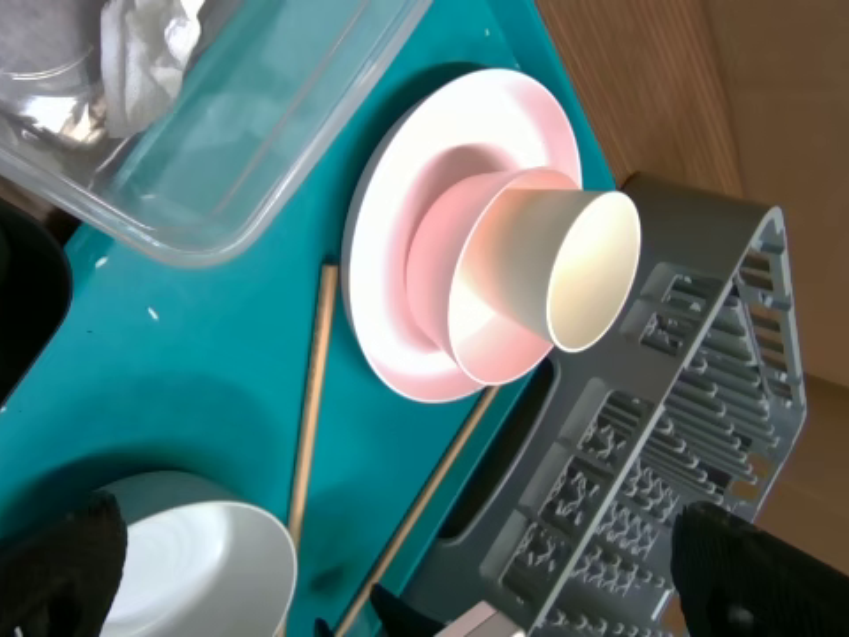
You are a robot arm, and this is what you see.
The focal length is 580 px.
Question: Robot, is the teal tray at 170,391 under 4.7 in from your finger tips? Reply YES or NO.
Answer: NO

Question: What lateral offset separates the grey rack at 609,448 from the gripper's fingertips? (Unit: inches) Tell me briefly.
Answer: Estimate: 5.4 in right.

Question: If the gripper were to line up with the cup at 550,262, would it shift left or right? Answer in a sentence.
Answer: That's right.

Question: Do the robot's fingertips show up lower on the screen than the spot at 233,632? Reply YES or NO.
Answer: NO.

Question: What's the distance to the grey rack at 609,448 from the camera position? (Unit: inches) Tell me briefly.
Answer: Roughly 15.0 in from the viewpoint.

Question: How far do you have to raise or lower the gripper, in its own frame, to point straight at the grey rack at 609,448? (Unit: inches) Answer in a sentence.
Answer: The up/down move of the end effector in its own frame that lines it up with the grey rack at 609,448 is 6.7 in down.

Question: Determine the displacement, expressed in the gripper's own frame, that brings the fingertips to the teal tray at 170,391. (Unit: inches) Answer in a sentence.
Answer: It's 3.9 in left, 2.6 in down and 5.5 in forward.

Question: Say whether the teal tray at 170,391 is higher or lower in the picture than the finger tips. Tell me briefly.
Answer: In the picture, the teal tray at 170,391 appears higher than the finger tips.

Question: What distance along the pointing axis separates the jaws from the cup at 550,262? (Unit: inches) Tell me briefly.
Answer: Close to 6.3 in.

